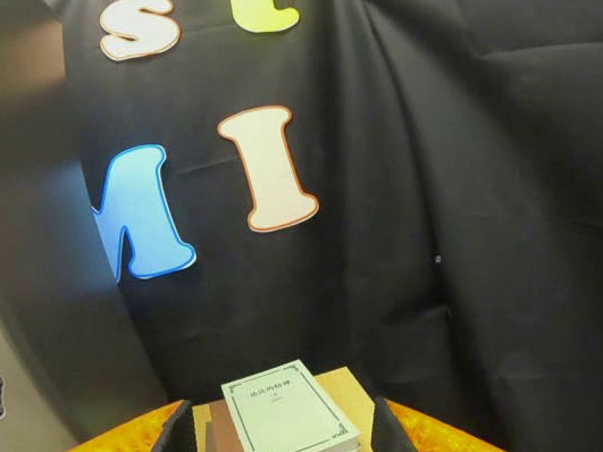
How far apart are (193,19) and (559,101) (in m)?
0.75

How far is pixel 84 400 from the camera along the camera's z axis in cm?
28.4

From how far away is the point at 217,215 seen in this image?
2.330 ft

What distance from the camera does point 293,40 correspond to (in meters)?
0.74

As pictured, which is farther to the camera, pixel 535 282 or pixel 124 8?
pixel 124 8

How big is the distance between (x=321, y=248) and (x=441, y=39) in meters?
0.56

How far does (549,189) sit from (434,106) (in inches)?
10.72

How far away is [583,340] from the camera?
0.43m

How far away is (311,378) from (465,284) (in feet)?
1.12

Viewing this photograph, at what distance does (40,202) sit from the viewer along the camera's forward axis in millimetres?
330

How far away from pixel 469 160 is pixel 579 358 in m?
0.44

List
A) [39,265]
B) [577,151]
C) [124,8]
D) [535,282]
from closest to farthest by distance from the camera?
1. [39,265]
2. [577,151]
3. [535,282]
4. [124,8]

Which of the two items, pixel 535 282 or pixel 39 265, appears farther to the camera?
pixel 535 282

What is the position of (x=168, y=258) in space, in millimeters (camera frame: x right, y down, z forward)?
(-259, 69, 674)

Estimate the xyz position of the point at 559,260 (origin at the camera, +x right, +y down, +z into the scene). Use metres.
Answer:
(0.415, 0.050, 0.474)

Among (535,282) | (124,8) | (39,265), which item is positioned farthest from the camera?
(124,8)

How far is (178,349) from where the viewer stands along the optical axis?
0.69m

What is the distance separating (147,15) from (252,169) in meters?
0.50

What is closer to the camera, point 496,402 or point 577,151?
point 577,151

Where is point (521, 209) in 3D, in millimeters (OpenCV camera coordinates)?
(364, -39, 522)

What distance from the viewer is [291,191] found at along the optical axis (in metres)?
0.75

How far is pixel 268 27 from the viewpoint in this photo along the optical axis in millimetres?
729

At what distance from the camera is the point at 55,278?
0.33 metres
